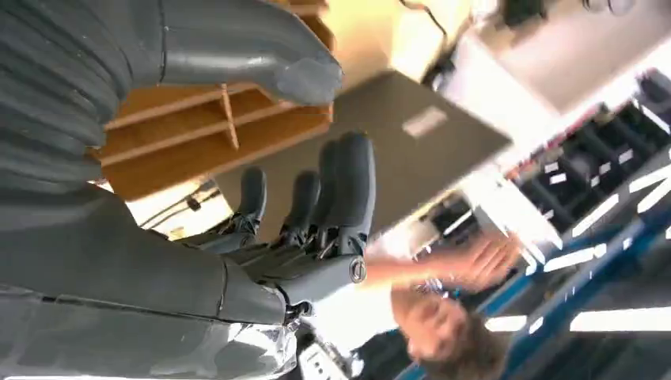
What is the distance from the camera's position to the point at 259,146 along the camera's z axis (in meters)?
0.299

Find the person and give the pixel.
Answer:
(443, 324)

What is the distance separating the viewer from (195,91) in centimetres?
24.6

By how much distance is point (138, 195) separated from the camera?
0.263 meters
